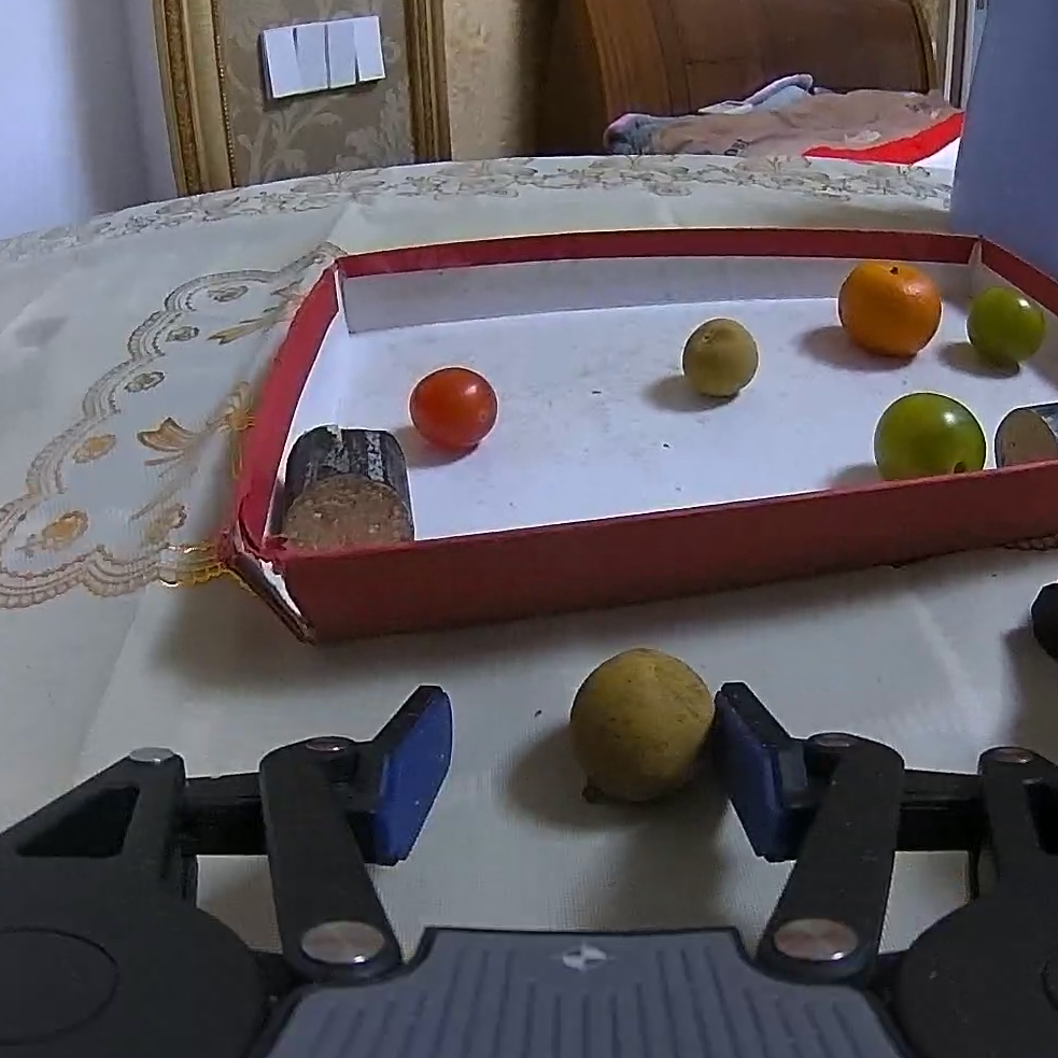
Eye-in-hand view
When the tan round fruit at pixel (639, 710) is pulled away from the red cherry tomato at pixel (454, 405), which side of the tan round fruit at pixel (639, 710) goes first, right or left?

Right.

If I'm facing the camera, should I look to my left or right of the red cherry tomato at pixel (454, 405) to find the tan round fruit at pixel (639, 710)?

Left.

Reading the image line by line, starting at the top like a page of text, which of the red cherry tomato at pixel (454, 405) or the tan round fruit at pixel (639, 710) comes later?

The tan round fruit.

If this photo were turned upside down, which would then appear higher in it: the red cherry tomato at pixel (454, 405) or the tan round fruit at pixel (639, 710)?

The tan round fruit.

